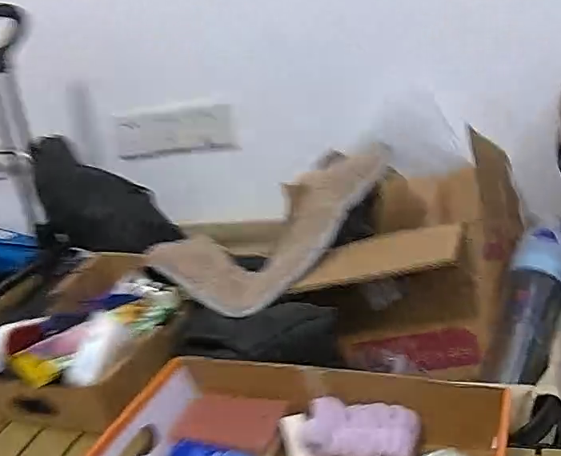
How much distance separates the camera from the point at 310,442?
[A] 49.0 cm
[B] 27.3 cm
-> [A] 49.0 cm
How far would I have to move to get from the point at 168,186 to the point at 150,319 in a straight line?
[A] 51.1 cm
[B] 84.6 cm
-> [A] 51.1 cm
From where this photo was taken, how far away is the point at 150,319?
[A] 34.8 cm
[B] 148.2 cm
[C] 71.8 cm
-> [C] 71.8 cm
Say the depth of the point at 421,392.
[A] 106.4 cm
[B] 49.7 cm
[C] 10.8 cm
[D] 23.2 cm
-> [B] 49.7 cm
